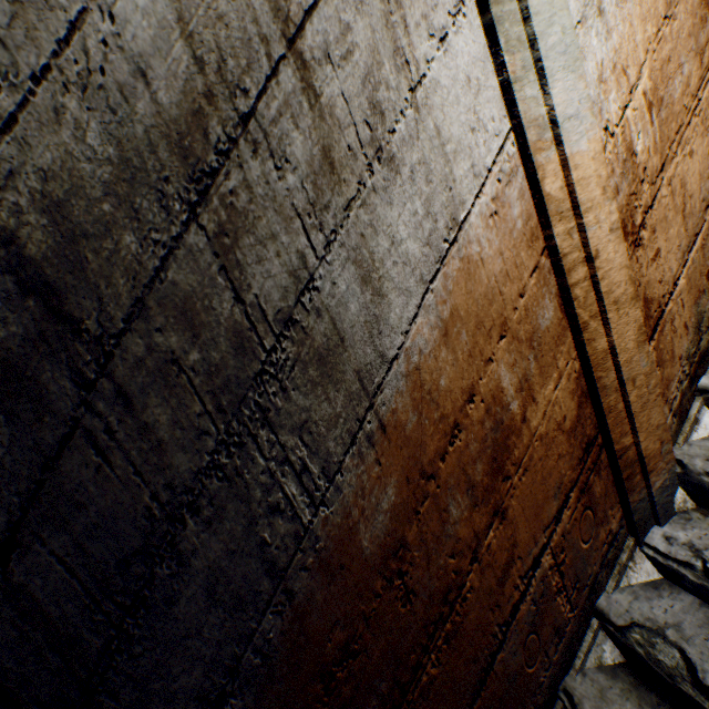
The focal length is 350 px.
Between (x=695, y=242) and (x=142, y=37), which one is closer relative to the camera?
(x=142, y=37)

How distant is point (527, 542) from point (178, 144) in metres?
1.40

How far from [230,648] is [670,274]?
68.6 inches

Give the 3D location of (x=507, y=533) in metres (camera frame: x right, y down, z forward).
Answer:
(0.47, 0.55, 1.09)

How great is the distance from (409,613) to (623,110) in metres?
1.62

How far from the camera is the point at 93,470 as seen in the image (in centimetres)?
69

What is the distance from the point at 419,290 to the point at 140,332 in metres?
0.64

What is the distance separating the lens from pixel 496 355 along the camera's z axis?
3.32 feet

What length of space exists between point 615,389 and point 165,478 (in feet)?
4.28

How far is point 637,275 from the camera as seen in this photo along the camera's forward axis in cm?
118

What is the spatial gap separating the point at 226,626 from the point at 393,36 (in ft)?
4.67

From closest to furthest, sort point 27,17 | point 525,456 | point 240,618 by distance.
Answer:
point 27,17 → point 240,618 → point 525,456

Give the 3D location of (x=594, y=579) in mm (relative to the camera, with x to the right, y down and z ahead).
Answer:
(846, 796, 1251)

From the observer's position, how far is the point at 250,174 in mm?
738

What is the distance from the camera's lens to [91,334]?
0.66 m

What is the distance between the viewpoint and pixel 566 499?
1.17m

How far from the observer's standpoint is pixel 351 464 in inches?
35.1

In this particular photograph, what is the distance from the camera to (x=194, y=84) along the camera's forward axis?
663mm

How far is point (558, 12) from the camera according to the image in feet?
3.04

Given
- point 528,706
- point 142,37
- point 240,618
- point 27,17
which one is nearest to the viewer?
point 27,17

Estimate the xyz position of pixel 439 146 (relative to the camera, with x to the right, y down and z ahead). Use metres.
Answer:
(0.21, -0.52, 0.89)

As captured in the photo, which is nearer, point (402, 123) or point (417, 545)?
point (402, 123)
